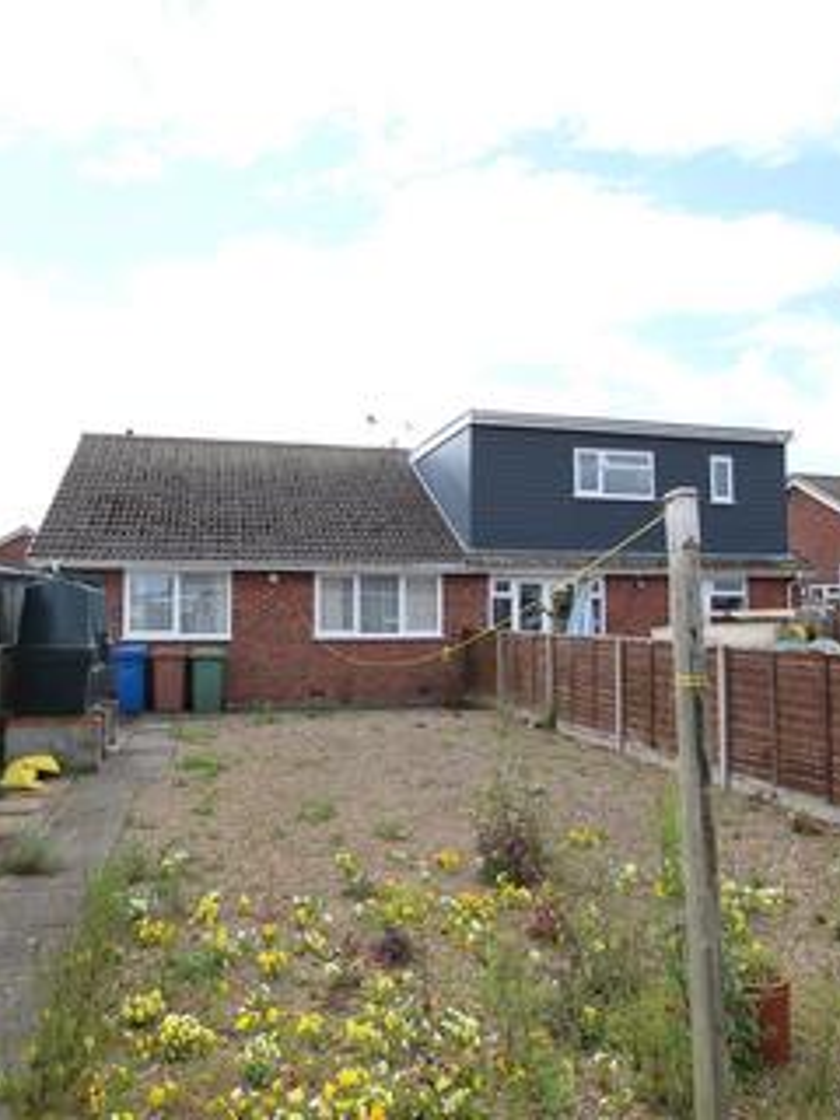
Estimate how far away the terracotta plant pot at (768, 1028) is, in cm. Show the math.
Opposite edges: (769, 981), (779, 1067)
Actual size ≈ 34.6 cm
Size in the image = √((779 - 769)² + (1067 - 981)²) = 87 px
Focal length ≈ 890 px
Depth = focal length · actual size / size in the image = 890 · 34.6 / 87 = 354.0 cm
